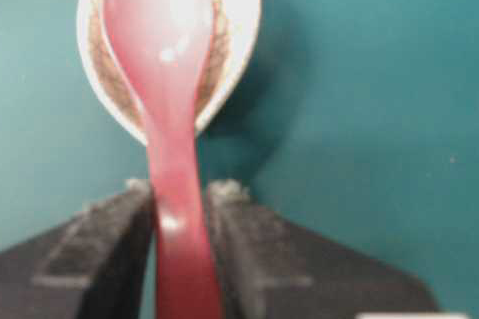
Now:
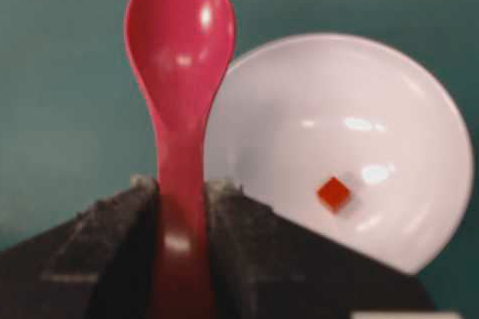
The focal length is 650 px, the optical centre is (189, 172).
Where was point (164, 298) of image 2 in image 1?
moved
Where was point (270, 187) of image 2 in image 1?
out of view
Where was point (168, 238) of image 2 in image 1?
moved
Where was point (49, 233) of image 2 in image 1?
on the gripper
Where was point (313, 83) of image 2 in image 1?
out of view
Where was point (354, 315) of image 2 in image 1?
on the gripper
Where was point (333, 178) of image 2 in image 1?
out of view
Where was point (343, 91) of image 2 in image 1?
out of view
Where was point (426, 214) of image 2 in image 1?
out of view
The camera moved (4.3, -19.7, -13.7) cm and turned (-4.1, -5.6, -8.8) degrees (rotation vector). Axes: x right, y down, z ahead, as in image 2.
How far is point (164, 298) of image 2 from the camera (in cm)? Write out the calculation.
Same point in image 1: it moved, so can't triangulate
Depth by eye ≈ 13.4 cm
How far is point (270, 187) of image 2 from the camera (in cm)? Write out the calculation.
Same point in image 1: out of view, so can't triangulate
Depth by eye ≈ 40.1 cm
